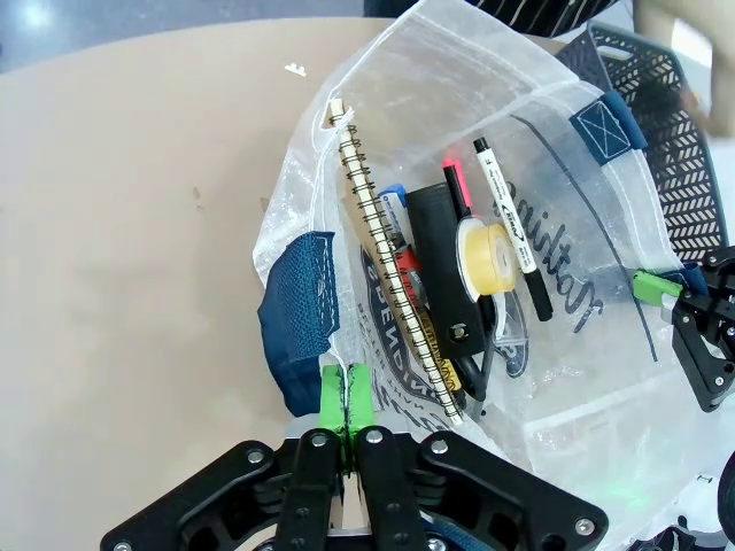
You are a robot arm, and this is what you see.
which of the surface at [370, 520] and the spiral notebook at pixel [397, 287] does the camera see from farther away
the spiral notebook at pixel [397, 287]
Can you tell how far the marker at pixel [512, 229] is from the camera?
27.3 centimetres
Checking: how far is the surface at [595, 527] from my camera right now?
6.7 centimetres
